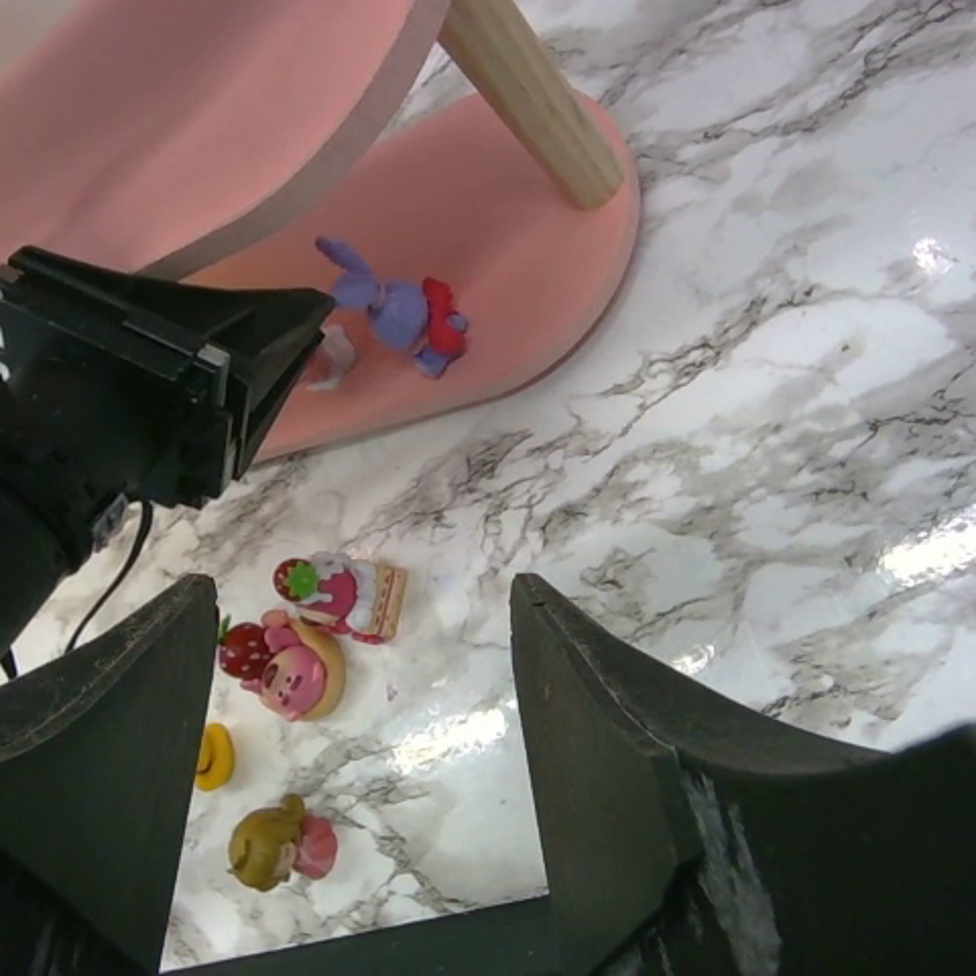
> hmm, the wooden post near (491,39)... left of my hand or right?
right
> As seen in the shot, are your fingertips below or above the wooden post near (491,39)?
below
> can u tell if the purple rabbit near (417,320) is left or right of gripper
right
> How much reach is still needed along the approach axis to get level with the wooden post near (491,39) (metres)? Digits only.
0.228
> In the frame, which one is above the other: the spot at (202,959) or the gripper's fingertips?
the gripper's fingertips
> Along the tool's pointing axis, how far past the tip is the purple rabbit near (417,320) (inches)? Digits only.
9.1
